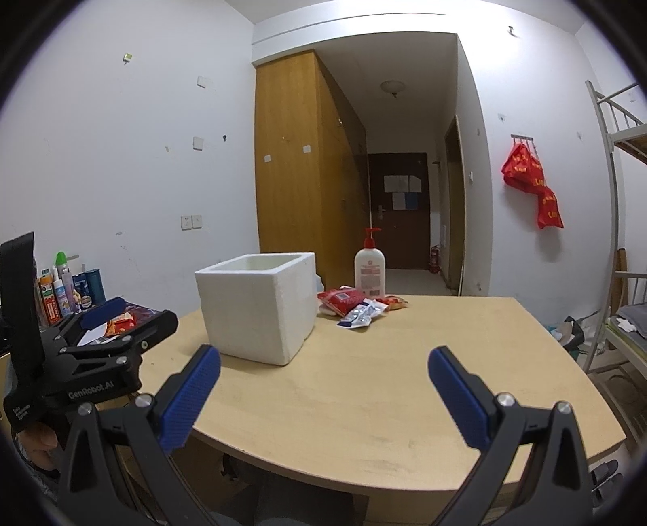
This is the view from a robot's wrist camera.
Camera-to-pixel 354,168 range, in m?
3.04 m
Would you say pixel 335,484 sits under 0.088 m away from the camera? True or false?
false
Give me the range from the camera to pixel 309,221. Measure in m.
1.94 m
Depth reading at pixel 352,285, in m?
3.01 m
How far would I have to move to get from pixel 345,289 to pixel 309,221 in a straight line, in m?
1.40 m
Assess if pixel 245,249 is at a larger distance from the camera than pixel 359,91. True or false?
false
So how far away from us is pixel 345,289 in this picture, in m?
0.63 m
